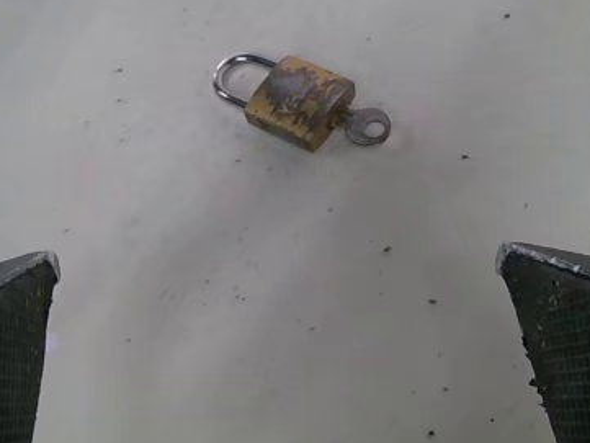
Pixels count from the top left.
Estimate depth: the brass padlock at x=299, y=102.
Roughly 17 cm

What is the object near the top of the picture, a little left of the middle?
It is a worn padlock with a key in it.

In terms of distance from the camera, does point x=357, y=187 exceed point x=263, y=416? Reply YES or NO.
YES

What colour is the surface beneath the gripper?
The surface is a pale greyish white with small dark specks.

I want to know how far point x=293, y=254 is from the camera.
Roughly 16 cm

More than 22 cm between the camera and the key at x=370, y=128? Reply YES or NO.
NO

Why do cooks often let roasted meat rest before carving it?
Resting helps the meat keep more of its juices when it is cut.

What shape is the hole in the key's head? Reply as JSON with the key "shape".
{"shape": "round"}

